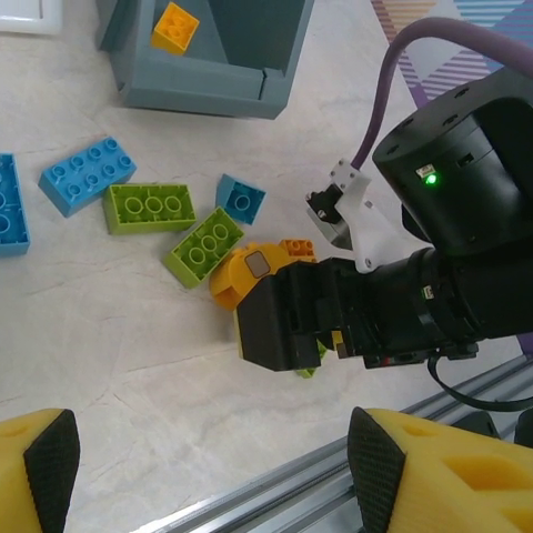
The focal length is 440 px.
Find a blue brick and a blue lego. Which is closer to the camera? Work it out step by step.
Blue brick: at (79, 180), depth: about 30.2 cm
Blue lego: at (240, 199), depth: about 37.4 cm
Comparison: 30.2 < 37.4
Closer to the camera: blue brick
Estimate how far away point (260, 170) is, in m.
0.419
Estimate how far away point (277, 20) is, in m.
0.384
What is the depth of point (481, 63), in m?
0.611
